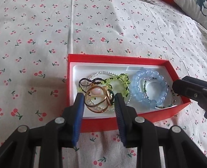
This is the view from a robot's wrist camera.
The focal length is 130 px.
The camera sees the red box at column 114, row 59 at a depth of 18.1 centimeters.
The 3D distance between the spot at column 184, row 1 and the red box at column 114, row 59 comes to 79.3 centimeters.
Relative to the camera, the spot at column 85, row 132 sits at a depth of 15.7 centimeters.
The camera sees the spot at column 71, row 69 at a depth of 16.2 centimeters.
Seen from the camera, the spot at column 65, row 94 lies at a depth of 18.1 centimeters.
